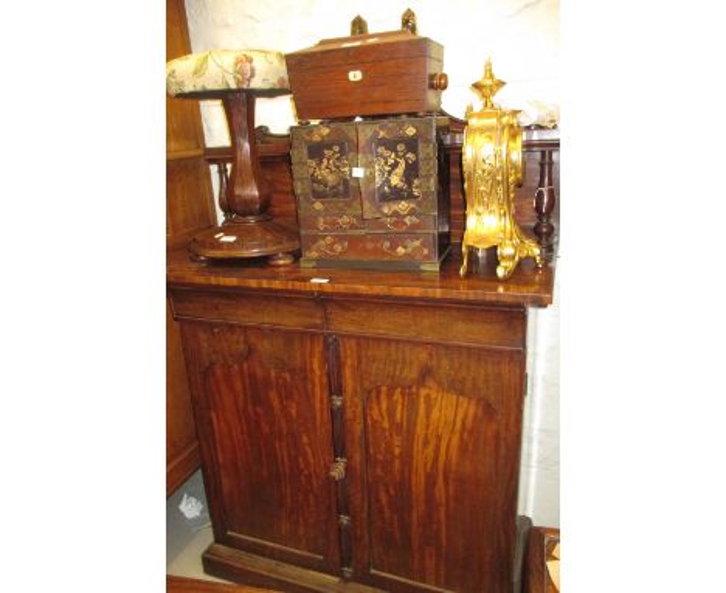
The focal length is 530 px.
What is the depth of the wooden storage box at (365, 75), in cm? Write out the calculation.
Edges: (289, 80), (443, 70)
Actual span ≈ 35.0 cm
Span in pixels = √((443 - 289)² + (80 - 70)²) = 154 px
Depth = focal length × actual span / span in pixels = 530 × 35.0 / 154 = 120.5 cm
